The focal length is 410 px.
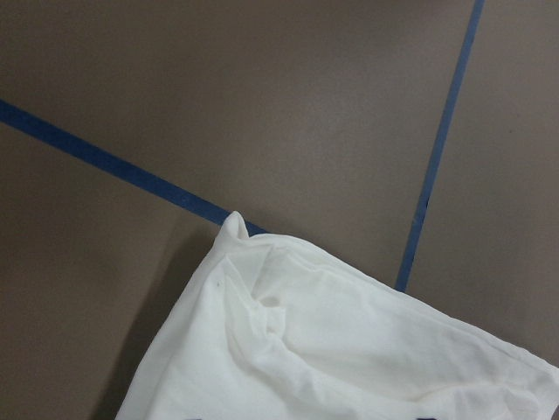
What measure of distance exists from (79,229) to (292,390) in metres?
0.15

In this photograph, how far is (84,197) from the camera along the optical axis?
0.21 m

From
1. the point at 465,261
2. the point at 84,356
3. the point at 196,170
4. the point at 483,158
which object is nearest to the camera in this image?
the point at 84,356

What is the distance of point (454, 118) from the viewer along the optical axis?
0.33 metres

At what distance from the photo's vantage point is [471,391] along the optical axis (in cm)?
29.7

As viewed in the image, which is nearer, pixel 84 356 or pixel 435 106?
pixel 84 356

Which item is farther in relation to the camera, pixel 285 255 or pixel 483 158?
pixel 483 158

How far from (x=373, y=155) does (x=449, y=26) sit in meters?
0.15

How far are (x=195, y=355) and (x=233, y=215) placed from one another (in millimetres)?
77

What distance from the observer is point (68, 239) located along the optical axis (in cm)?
20.6

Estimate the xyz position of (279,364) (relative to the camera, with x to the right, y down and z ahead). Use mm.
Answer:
(0, 86, 229)

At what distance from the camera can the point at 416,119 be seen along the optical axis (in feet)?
1.02

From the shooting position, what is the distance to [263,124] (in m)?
0.26

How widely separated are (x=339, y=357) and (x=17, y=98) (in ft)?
0.75

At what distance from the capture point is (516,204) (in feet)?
1.15

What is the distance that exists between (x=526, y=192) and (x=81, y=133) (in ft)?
1.16

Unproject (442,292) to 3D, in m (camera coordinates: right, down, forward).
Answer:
(0.122, 0.060, 0.305)

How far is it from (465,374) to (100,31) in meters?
0.33

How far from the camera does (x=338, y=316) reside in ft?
0.83

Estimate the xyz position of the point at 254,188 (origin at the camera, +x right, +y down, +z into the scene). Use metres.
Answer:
(-0.016, -0.015, 0.251)

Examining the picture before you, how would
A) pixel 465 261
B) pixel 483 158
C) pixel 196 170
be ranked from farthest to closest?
1. pixel 483 158
2. pixel 465 261
3. pixel 196 170

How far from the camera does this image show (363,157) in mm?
287

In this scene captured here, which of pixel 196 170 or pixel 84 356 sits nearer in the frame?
pixel 84 356
